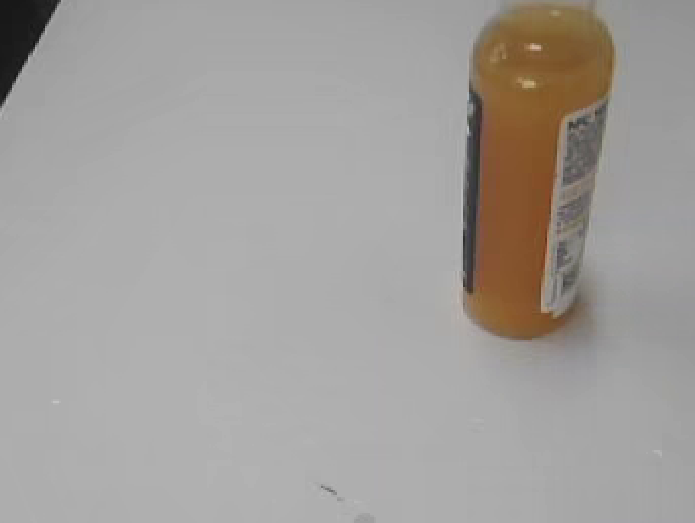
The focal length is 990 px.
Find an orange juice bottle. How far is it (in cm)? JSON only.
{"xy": [543, 55], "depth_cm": 34.2}
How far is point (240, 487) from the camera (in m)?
0.41
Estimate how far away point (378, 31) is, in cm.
61.3
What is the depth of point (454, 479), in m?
0.41
